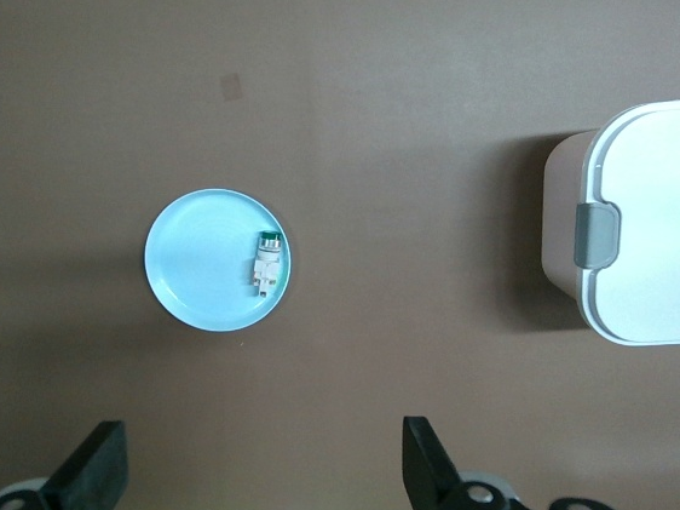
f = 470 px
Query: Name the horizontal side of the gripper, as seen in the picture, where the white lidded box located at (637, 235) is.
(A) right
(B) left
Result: A
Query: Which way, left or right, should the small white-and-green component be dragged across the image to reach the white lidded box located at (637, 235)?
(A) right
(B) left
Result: A
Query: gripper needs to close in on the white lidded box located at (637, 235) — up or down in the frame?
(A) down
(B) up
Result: B
